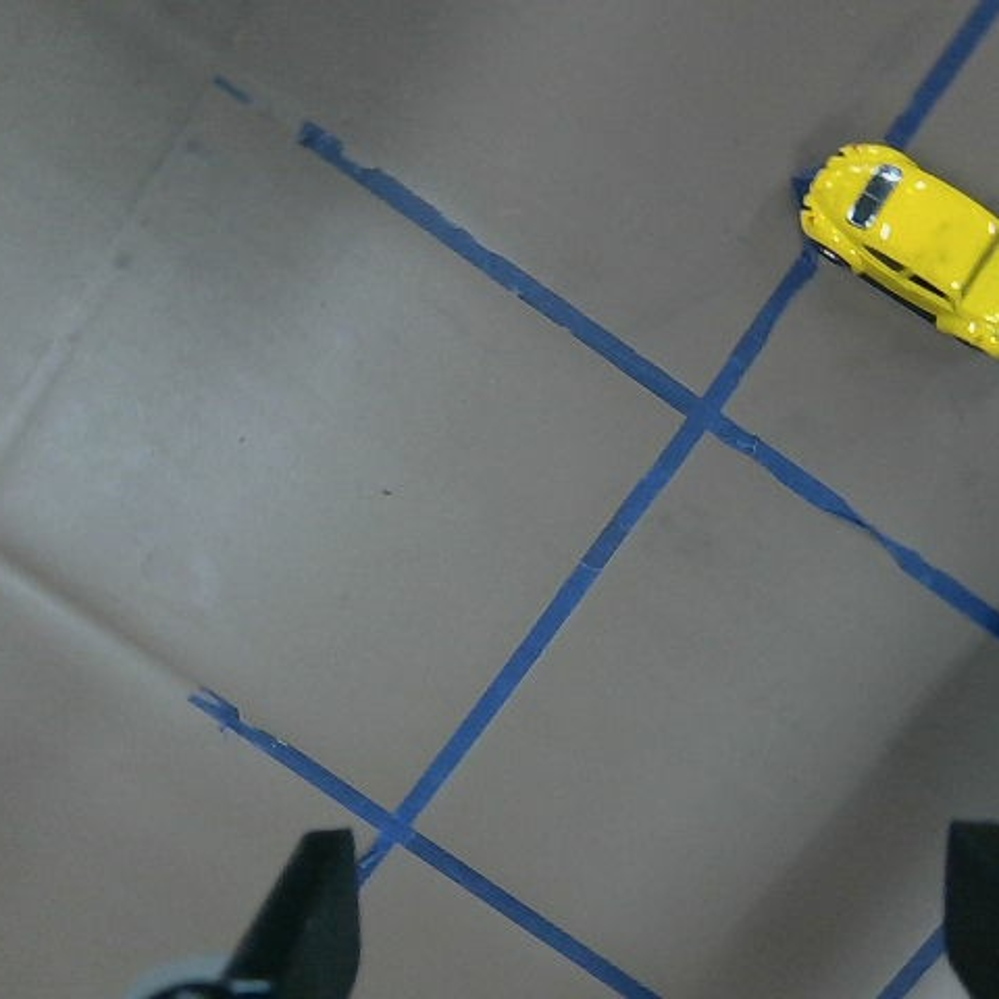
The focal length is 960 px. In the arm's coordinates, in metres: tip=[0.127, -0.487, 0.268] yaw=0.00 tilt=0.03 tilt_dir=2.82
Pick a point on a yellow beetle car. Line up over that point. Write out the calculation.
Yellow beetle car: at (887, 219)
Where the gripper would land: (620, 577)
Error right in the image ≈ 0.106 m
Error up in the image ≈ 0.147 m
Image right, in the arm's axes = (cos(yaw), sin(yaw)) = (cos(0.00), sin(0.00)) = (1.000, 0.000)
Image up, in the arm's axes = (-sin(yaw), cos(yaw)) = (0.000, 1.000)
Move = error right · image right + error up · image up = 0.106 · (1.000, 0.000) + 0.147 · (0.000, 1.000) = (0.106, 0.147) m
Target = tip + move = (0.127, -0.487) + (0.106, 0.147) = (0.233, -0.340) m
Length of the move = √(0.106² + 0.147²) = 0.181 m
Already lined up (within 0.02 m)? 0.181 ≥ 0.02, so no
